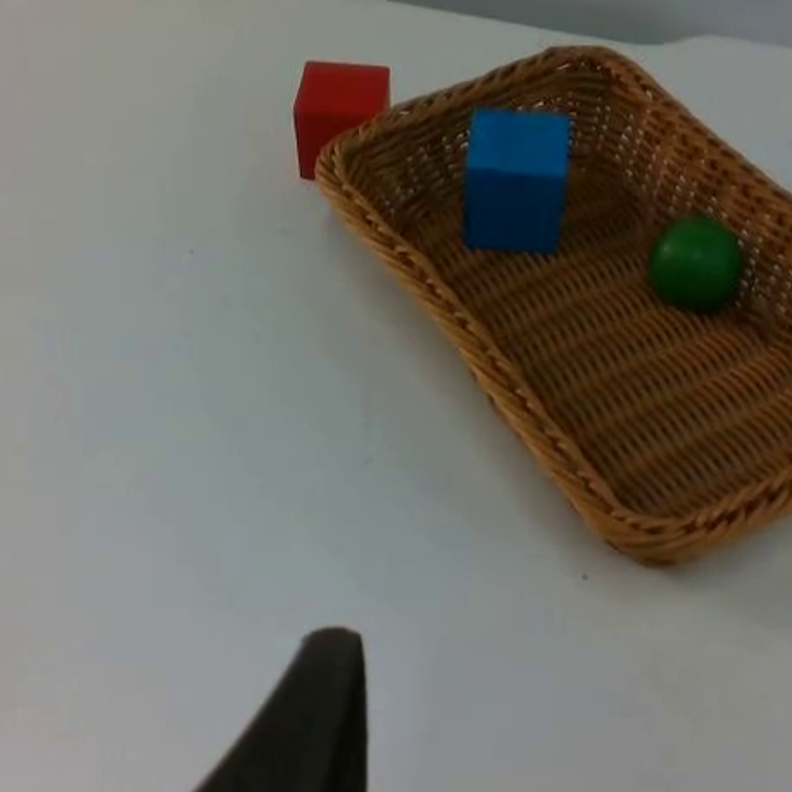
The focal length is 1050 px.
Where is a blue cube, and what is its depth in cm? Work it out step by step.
Pixel: (516, 178)
Edges: (508, 250), (521, 111)
Apparent size = √((521 - 508)² + (250 - 111)²) = 140 px
Physical size ≈ 7.0 cm
Distance from the camera = focal length × physical size / apparent size = 1050 × 7.0 / 140 = 52.5 cm
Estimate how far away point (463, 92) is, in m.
0.562
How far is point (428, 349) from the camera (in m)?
0.527
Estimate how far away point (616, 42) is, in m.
0.718
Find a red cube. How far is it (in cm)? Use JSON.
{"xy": [340, 114], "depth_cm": 57.7}
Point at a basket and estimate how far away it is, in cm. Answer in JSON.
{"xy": [449, 326], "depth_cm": 45.4}
